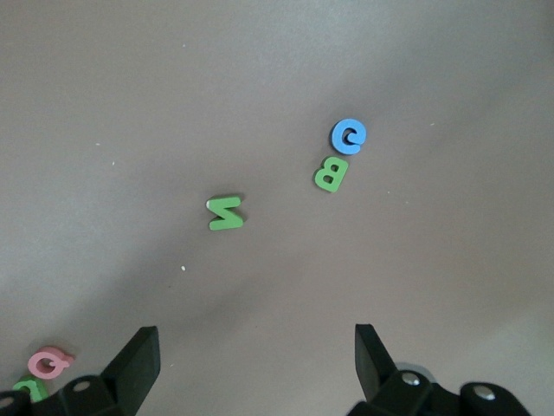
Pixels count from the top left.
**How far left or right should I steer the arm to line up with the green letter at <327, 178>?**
5.8 centimeters to the right

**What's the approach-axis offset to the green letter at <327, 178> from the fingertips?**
approx. 16.3 centimeters

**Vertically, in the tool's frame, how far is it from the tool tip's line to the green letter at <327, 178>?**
7.1 centimeters up

